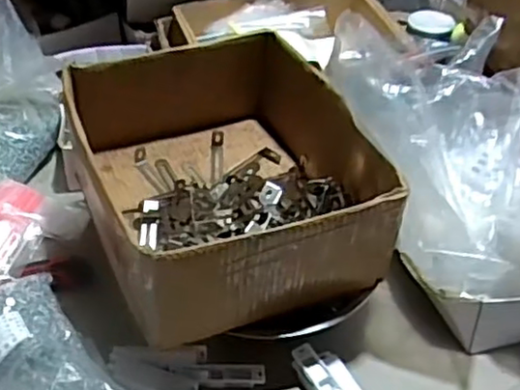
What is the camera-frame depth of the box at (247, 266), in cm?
67.2
